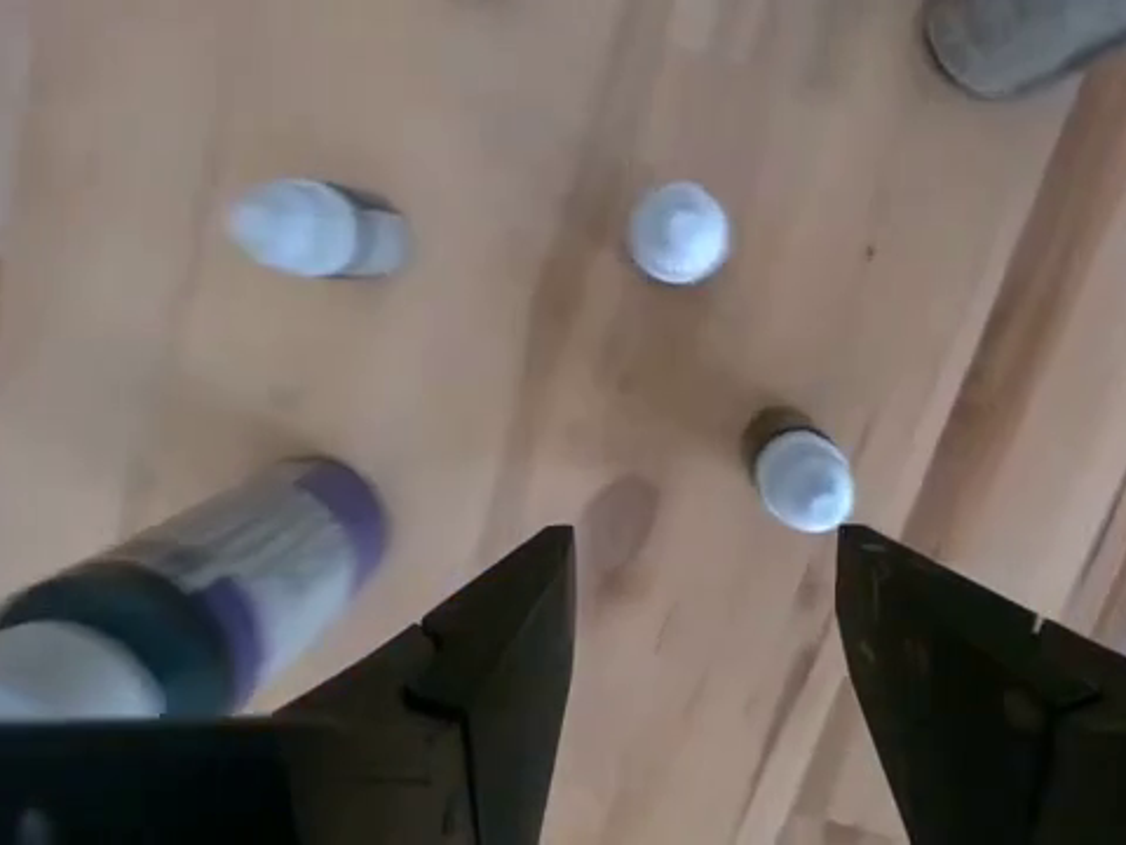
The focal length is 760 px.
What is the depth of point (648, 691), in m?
0.190
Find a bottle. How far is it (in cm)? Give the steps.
Location: (308, 226)
Opposite edges: (319, 181), (319, 275)
Size in pixels = 275 - 181 = 94 px
Actual size ≈ 1.7 cm
Distance = focal length × actual size / size in pixels = 760 × 1.7 / 94 = 13.7 cm
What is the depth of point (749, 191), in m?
0.167
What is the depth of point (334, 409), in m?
0.177
